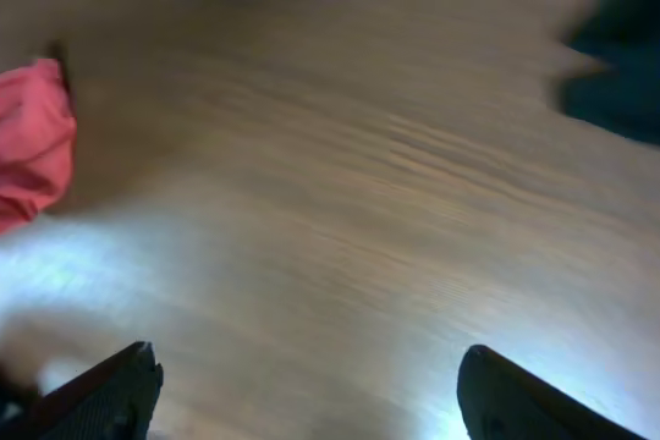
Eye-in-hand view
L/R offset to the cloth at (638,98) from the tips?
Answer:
21.7 centimetres to the right
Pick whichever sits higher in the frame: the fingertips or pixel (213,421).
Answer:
the fingertips
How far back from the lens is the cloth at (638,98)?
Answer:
26.0 centimetres
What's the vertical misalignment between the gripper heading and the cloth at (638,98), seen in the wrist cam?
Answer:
3.6 centimetres up
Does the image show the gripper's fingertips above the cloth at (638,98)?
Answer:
no
